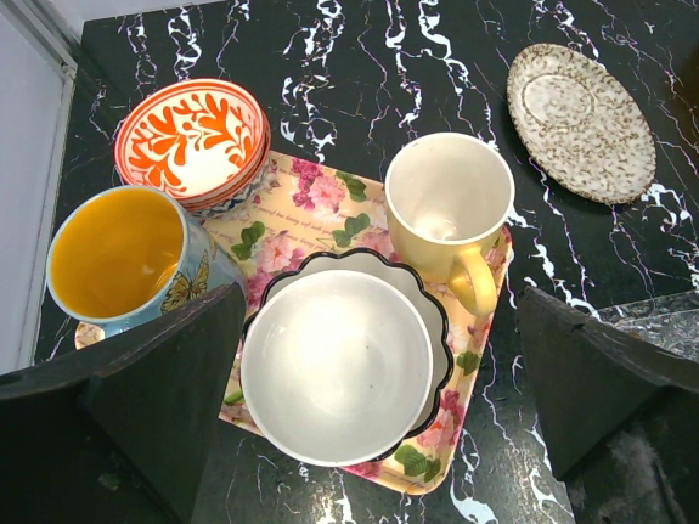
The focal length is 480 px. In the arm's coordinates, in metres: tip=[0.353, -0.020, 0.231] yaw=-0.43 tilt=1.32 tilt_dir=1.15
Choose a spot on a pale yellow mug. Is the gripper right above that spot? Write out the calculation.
Pale yellow mug: pixel (447, 182)
Where the gripper would land: (393, 386)
Gap right in the picture ~ 0.040 m
Gap up in the picture ~ 0.140 m
Picture right, in the arm's axes = (cos(yaw), sin(yaw)) = (cos(-0.43), sin(-0.43)) = (0.909, -0.417)
Picture up, in the arm's axes = (-sin(yaw), cos(yaw)) = (0.417, 0.909)
Move = gap right * picture right + gap up * picture up = 0.040 * (0.909, -0.417) + 0.140 * (0.417, 0.909) = (0.095, 0.111) m
Goal = tip + move = (0.353, -0.020) + (0.095, 0.111) = (0.448, 0.091) m
Distance to move = sqrt(0.095**2 + 0.111**2) = 0.146 m
Lined up (within 0.02 m)? 0.146 >= 0.02, so no
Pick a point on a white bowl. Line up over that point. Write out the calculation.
White bowl: pixel (337, 356)
Where the gripper would land: (393, 386)
Gap right in the picture ~ -0.040 m
Gap up in the picture ~ 0.023 m
Picture right, in the arm's axes = (cos(yaw), sin(yaw)) = (cos(-0.43), sin(-0.43)) = (0.909, -0.417)
Picture up, in the arm's axes = (-sin(yaw), cos(yaw)) = (0.417, 0.909)
Move = gap right * picture right + gap up * picture up = -0.040 * (0.909, -0.417) + 0.023 * (0.417, 0.909) = (-0.027, 0.038) m
Goal = tip + move = (0.353, -0.020) + (-0.027, 0.038) = (0.326, 0.018) m
Distance to move = sqrt((-0.027)**2 + 0.038**2) = 0.047 m
Lined up before the move (within 0.02 m)? 0.047 >= 0.02, so no
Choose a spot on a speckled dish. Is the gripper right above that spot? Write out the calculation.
Speckled dish: pixel (580, 123)
Where the gripper would land: (393, 386)
Gap right in the picture ~ 0.169 m
Gap up in the picture ~ 0.235 m
Picture right, in the arm's axes = (cos(yaw), sin(yaw)) = (cos(-0.43), sin(-0.43)) = (0.909, -0.417)
Picture up, in the arm's axes = (-sin(yaw), cos(yaw)) = (0.417, 0.909)
Move = gap right * picture right + gap up * picture up = 0.169 * (0.909, -0.417) + 0.235 * (0.417, 0.909) = (0.252, 0.143) m
Goal = tip + move = (0.353, -0.020) + (0.252, 0.143) = (0.605, 0.123) m
Distance to move = sqrt(0.252**2 + 0.143**2) = 0.290 m
Lined up (within 0.02 m)? 0.290 >= 0.02, so no
